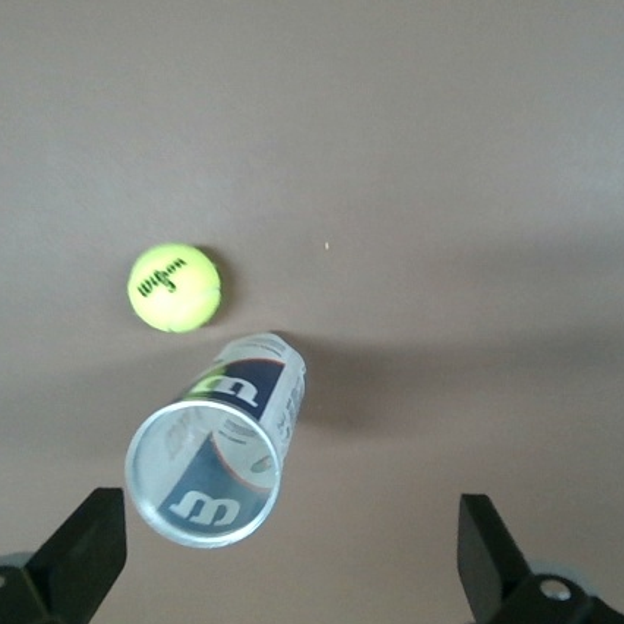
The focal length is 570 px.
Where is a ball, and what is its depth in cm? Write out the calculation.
Location: (172, 281)
Edges: (128, 287), (220, 287)
Apparent size = 220 − 128 = 92 px
True size ≈ 6.8 cm
Distance = focal length × true size / apparent size = 570 × 6.8 / 92 = 42.1 cm
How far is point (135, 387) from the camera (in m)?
0.49
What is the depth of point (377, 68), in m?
0.45
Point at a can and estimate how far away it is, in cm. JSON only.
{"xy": [198, 472], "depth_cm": 34.4}
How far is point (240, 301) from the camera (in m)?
0.48
